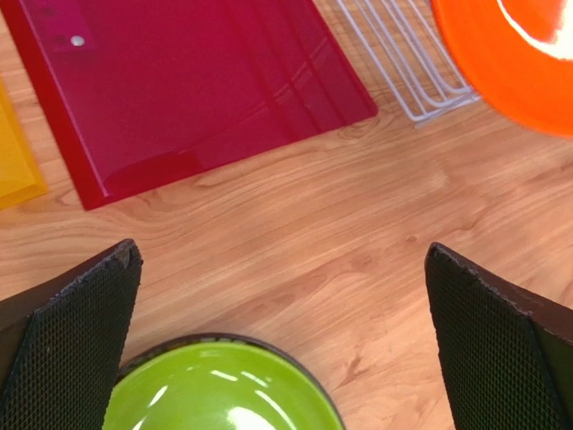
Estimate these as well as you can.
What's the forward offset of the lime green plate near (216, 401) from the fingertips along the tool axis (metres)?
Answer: 0.005
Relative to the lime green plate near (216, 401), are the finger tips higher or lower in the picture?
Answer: higher
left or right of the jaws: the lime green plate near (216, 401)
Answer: left
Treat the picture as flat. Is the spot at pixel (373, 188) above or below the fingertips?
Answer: above
